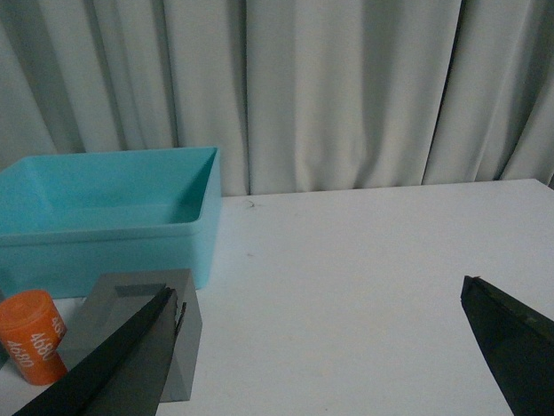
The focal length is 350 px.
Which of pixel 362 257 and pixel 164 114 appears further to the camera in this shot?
pixel 164 114

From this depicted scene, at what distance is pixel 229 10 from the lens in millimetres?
495

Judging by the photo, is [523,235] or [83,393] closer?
[83,393]

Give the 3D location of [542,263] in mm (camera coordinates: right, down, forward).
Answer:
(352, 74, 464)

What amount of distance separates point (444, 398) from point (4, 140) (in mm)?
702

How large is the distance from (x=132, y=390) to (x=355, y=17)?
21.94 inches

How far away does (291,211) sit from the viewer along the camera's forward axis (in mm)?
601

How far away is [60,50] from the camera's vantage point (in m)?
0.49

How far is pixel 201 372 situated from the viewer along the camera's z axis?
13.50 inches

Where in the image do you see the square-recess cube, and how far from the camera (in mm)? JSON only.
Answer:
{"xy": [185, 348], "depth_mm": 319}

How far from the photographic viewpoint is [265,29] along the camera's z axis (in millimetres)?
486

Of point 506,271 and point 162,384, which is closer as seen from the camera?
point 162,384

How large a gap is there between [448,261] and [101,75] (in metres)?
0.57

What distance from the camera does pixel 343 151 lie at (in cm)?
62.0

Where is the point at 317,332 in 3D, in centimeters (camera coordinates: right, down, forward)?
(4.4, 13.4, 38.1)

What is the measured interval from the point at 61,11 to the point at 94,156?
0.21 metres

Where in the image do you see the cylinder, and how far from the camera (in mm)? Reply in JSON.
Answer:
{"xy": [31, 335], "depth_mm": 306}

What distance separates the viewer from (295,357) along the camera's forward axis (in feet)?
1.16

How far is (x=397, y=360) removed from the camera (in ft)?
1.14
